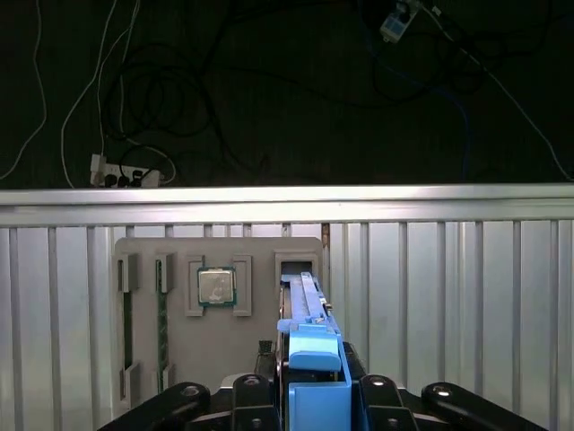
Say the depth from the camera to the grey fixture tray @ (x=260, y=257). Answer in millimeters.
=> 355
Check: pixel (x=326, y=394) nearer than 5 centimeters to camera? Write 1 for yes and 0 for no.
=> 0
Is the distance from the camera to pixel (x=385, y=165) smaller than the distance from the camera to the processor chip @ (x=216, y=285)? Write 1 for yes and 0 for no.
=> 0
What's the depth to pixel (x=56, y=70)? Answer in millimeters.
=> 1194
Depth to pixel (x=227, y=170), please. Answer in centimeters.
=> 118.8
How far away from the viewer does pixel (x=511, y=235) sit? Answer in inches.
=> 14.5
